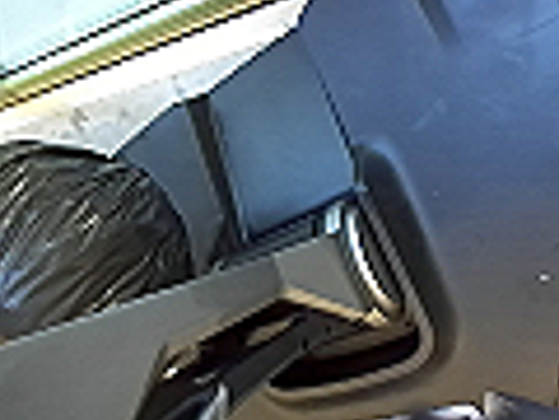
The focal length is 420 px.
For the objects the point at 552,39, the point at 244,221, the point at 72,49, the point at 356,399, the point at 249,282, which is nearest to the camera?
the point at 249,282

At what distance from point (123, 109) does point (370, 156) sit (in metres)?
0.744

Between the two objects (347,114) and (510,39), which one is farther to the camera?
(347,114)

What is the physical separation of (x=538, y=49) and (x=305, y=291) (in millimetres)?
285

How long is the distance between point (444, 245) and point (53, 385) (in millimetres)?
329

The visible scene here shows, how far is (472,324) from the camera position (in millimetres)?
371

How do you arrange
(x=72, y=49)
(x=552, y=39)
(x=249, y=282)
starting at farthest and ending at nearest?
1. (x=72, y=49)
2. (x=552, y=39)
3. (x=249, y=282)

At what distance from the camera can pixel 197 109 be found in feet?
1.949

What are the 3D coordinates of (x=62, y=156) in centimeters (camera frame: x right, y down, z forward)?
(-17.0, -4.2, 34.2)

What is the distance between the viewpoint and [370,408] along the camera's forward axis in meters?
0.418

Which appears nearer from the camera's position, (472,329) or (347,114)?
(472,329)

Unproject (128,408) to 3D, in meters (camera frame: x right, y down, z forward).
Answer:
(-0.063, 0.083, 0.179)

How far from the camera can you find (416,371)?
0.391m

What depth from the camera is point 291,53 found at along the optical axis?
0.508 m

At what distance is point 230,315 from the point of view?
249 millimetres

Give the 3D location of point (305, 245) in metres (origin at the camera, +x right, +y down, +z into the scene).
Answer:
(0.021, 0.028, 0.333)

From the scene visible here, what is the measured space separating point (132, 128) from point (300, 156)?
0.611 meters

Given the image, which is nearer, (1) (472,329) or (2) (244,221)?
(1) (472,329)

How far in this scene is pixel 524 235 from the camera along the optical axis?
0.354 m

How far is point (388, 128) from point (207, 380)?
301 millimetres

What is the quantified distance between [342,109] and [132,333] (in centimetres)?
33.9

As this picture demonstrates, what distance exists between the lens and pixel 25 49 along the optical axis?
1.137m

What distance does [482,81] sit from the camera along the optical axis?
1.229 ft
